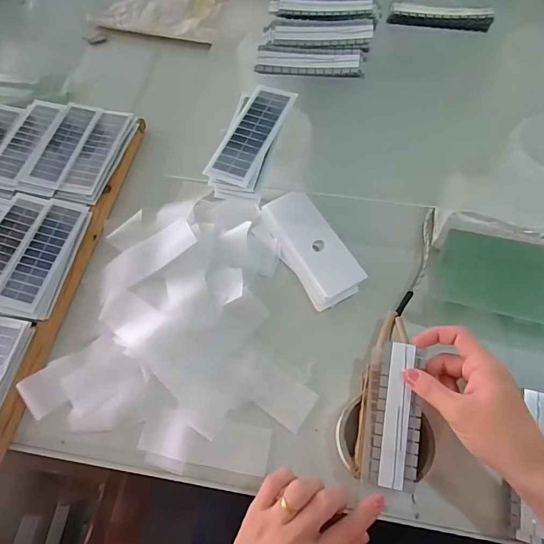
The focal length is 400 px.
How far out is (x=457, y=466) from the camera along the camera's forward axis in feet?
1.25

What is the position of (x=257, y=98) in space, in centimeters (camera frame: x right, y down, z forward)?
(-1.8, -20.8, 47.9)

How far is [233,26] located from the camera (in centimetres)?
55.3

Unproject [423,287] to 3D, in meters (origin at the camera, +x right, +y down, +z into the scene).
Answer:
(0.173, 0.018, 0.455)

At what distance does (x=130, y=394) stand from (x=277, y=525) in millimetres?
193

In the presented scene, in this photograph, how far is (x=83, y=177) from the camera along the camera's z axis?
527 mm

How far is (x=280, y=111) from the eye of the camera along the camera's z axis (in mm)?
466

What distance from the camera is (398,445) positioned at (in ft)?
1.18

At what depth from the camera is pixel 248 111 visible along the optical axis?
471mm

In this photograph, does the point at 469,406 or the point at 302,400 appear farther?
the point at 302,400

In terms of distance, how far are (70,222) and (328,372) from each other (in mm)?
362

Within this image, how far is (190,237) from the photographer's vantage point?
477 mm

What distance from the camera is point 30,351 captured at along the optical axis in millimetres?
439

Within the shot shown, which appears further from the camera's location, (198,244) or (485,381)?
(198,244)

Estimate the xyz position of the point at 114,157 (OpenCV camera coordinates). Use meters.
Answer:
(-0.216, -0.157, 0.547)

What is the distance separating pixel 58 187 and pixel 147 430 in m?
0.33

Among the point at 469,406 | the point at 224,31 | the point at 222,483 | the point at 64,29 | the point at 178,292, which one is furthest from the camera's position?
the point at 64,29

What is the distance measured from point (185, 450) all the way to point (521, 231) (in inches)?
16.16

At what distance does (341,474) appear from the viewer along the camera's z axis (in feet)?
1.28

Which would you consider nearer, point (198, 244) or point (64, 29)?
point (198, 244)

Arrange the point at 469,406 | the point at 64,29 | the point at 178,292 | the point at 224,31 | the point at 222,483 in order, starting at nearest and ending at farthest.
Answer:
the point at 469,406 < the point at 222,483 < the point at 178,292 < the point at 224,31 < the point at 64,29

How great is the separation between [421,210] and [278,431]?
32.0 centimetres

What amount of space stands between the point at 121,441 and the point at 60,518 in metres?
0.79
